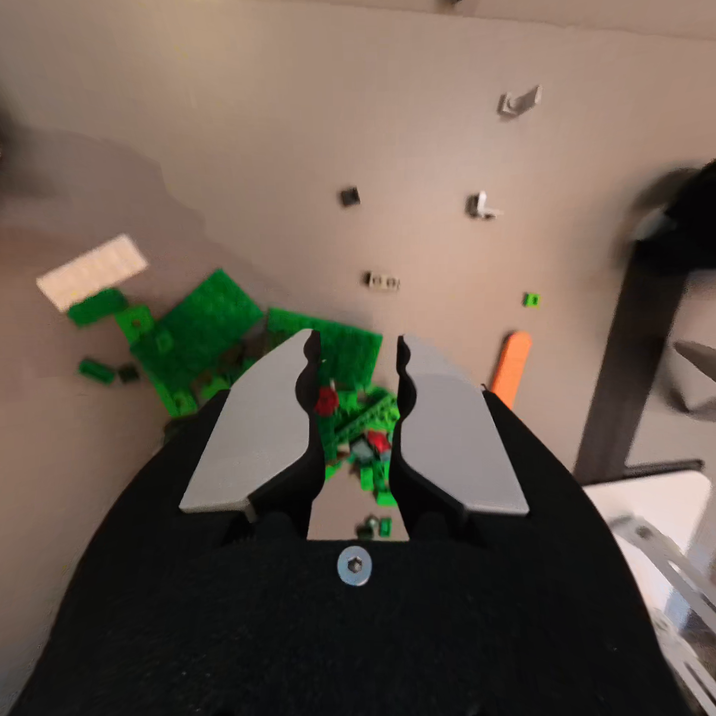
(1) Verify: the spot at pixel (605, 200) has smaller depth from the camera than the spot at pixel (699, 414). True or false?
Solution: True.
(2) Farther one, the spot at pixel (458, 97) or the spot at pixel (666, 449)?
Solution: The spot at pixel (666, 449) is further.
(3) What's the distance from my viewpoint to the spot at pixel (78, 493)?
Solution: Its depth is about 18.3 cm.
(4) Can you tell how far the spot at pixel (283, 311) is from the camera?
Solution: That's 16.4 cm.
(5) Camera distance of the spot at pixel (385, 223)?
Solution: Approximately 16.1 cm.
